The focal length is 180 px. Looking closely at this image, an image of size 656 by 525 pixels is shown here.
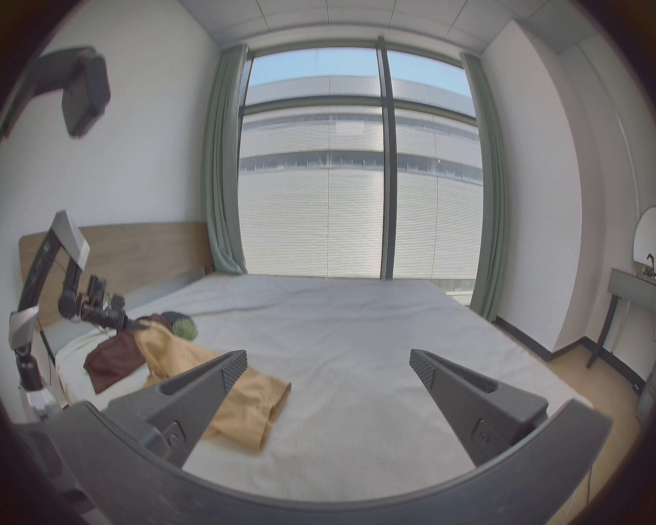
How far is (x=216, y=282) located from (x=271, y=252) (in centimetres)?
53.2

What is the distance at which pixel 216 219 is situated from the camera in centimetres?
134.8

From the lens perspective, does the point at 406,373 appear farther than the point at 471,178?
No

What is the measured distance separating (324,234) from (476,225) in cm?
140.3

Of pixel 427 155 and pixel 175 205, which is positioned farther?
pixel 427 155

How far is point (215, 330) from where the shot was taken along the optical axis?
25.36 inches

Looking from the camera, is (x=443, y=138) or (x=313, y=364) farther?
(x=443, y=138)

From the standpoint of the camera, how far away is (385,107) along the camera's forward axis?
4.005 ft

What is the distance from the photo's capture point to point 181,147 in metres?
1.034

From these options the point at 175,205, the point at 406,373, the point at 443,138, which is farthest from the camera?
the point at 443,138

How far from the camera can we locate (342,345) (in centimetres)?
60.0

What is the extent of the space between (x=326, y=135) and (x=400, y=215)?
958 mm

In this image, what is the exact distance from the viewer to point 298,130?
1.369 m

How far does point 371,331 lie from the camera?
2.251 ft

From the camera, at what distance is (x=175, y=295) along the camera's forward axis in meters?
0.920

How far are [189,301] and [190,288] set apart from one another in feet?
0.845

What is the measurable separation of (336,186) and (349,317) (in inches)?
43.62

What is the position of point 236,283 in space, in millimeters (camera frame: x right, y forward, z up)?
(-688, 1244, -162)

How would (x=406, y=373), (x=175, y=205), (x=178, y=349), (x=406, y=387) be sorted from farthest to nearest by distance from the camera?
(x=175, y=205) → (x=406, y=373) → (x=406, y=387) → (x=178, y=349)

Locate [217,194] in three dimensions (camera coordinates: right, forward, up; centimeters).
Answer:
(-94.4, 131.1, 57.9)

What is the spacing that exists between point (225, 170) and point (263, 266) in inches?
36.36

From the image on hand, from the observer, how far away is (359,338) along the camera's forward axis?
645 millimetres

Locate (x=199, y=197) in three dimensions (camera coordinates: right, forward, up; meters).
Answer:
(-1.184, 1.363, 0.597)
